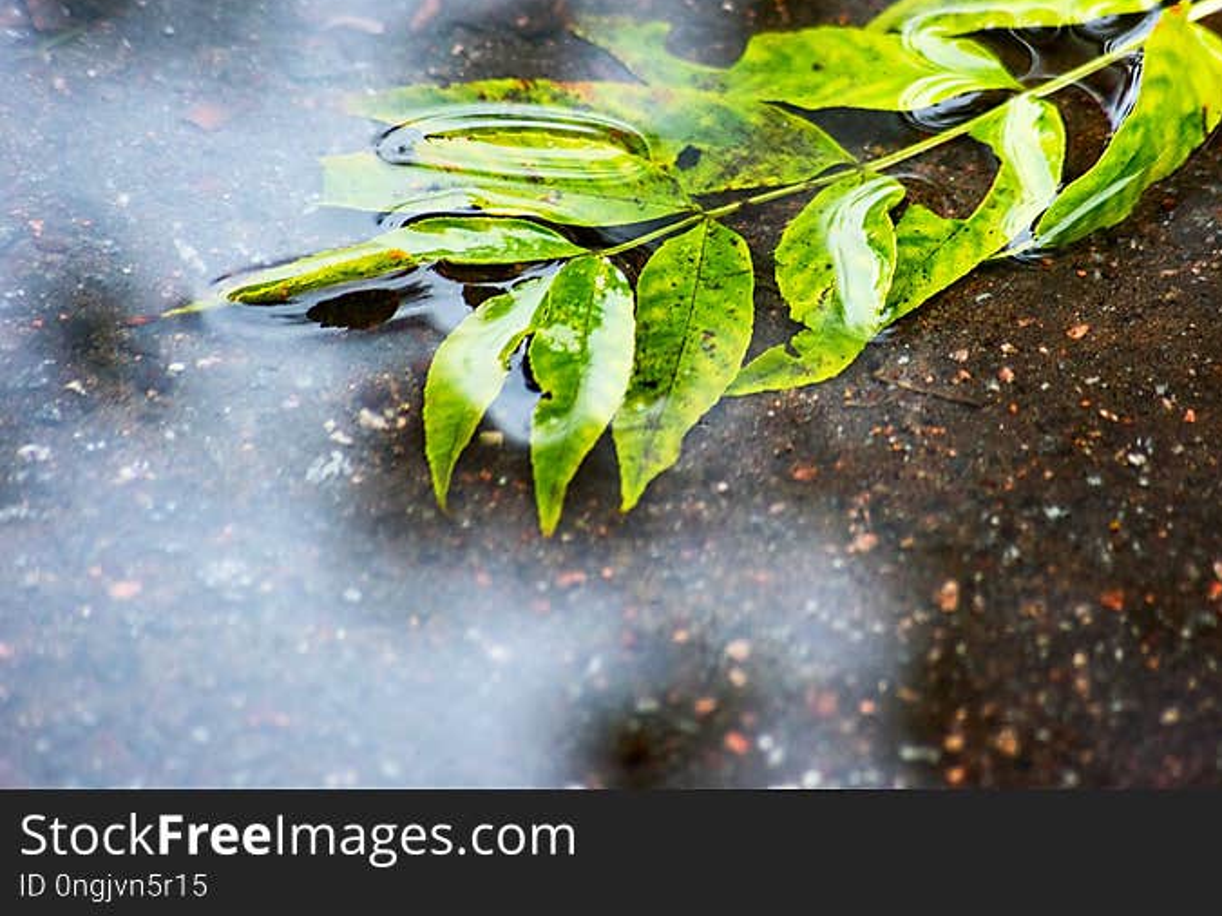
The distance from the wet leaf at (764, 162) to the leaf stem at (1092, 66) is six centimetres.
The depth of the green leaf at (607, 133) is thirty centimetres.
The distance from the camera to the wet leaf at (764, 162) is thirty centimetres.
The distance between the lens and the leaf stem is thirty-two centimetres.
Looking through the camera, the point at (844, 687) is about twenty-five centimetres away.
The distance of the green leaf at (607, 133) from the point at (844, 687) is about ten centimetres.
